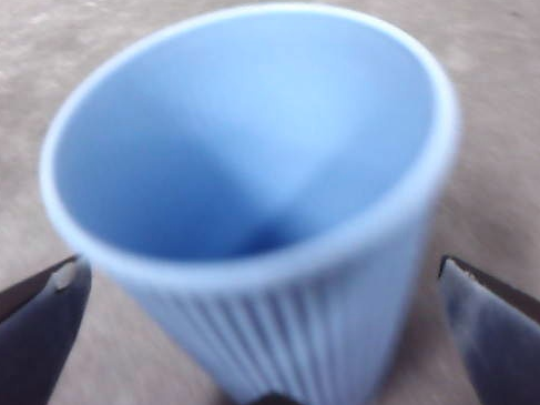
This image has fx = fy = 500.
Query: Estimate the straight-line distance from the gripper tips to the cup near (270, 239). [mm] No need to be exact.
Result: 24 millimeters
